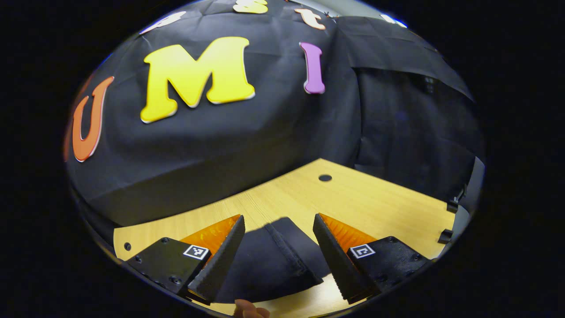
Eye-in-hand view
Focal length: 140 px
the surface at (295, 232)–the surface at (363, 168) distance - 83.2 cm
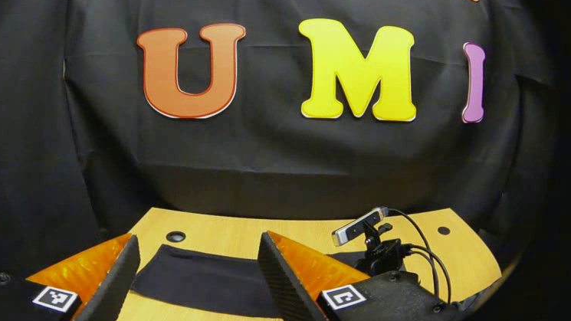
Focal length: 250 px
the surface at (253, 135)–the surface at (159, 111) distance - 28.0 cm
